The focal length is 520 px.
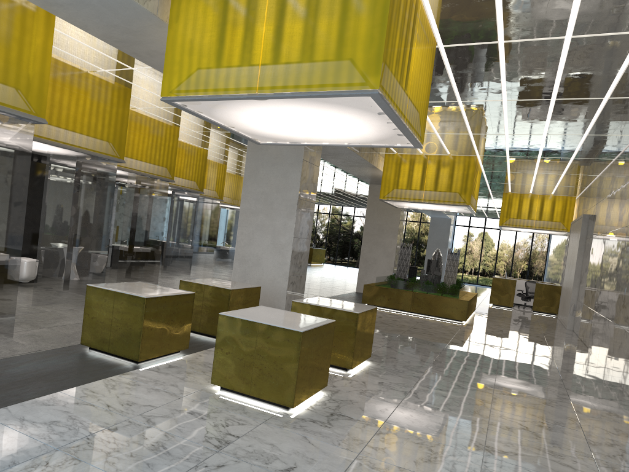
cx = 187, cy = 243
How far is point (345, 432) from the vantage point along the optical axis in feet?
21.8

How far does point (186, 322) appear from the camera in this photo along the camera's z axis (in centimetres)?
954

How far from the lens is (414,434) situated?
271 inches

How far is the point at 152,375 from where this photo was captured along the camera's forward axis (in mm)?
8089

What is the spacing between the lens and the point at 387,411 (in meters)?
7.70

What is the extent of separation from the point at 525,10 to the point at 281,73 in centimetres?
378

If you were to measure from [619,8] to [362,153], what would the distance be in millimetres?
11158

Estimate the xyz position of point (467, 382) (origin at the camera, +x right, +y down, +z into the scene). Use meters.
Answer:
(5.37, 2.65, 10.05)

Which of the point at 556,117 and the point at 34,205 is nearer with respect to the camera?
the point at 556,117

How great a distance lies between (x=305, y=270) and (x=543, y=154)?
29.8ft

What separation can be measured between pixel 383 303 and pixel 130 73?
13.1 meters

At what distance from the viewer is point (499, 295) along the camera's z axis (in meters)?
26.9

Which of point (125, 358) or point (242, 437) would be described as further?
point (125, 358)

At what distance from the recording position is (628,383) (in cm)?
1071

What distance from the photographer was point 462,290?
20255 mm

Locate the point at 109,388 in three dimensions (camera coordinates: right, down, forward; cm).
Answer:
(-109, 200, 729)

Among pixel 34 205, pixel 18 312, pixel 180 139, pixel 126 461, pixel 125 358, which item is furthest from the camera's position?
pixel 180 139

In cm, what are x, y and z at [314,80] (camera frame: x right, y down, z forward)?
(156, -199, 639)

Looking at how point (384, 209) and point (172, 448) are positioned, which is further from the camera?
point (384, 209)

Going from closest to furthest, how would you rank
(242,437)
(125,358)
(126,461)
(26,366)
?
(126,461), (242,437), (26,366), (125,358)

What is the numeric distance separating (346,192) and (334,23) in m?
32.5

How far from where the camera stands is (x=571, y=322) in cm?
2053

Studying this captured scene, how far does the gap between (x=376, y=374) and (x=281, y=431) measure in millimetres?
4154
